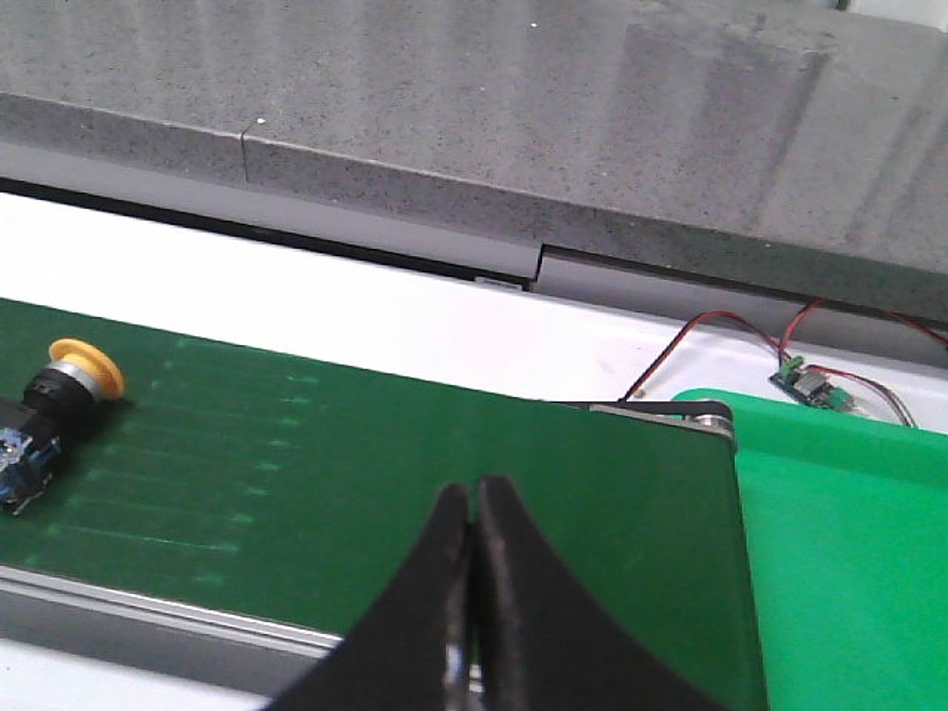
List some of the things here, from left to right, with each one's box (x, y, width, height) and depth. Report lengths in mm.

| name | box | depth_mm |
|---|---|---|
| dark green board | [0, 302, 766, 408] | 337 |
| bright green tray | [680, 390, 268, 321] | 442 |
| small green circuit board | [769, 356, 86, 56] | 518 |

